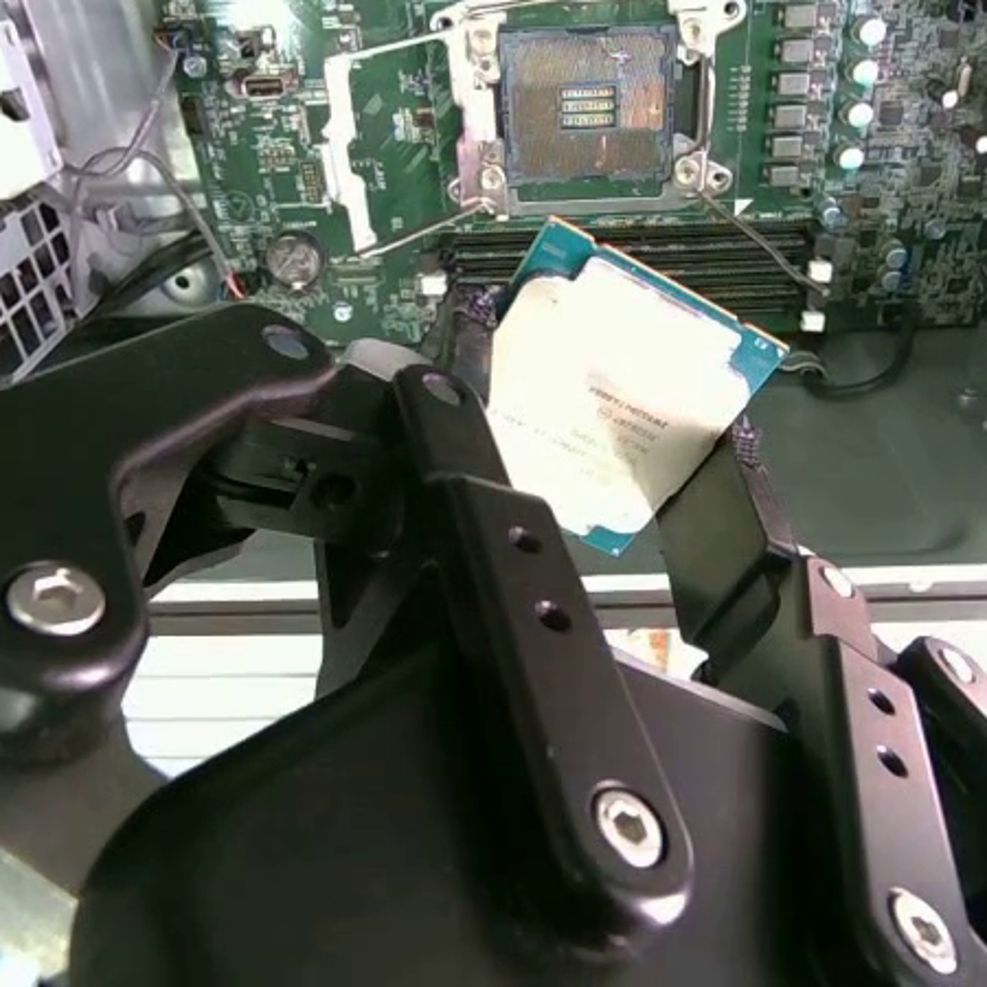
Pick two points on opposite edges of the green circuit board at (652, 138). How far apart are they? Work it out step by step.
Actual span ≈ 27.5 cm
Opposite edges: (191, 138), (968, 138)
Span in the image = 968 − 191 = 777 px
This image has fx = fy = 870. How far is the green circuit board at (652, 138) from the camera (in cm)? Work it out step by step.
Distance = focal length × actual span / span in the image = 870 × 27.5 / 777 = 30.8 cm
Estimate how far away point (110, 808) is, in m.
0.062
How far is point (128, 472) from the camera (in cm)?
8.0
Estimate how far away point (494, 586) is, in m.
0.081
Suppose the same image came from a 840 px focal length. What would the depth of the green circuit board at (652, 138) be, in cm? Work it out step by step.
Distance = focal length × actual span / span in the image = 840 × 27.5 / 777 = 29.7 cm
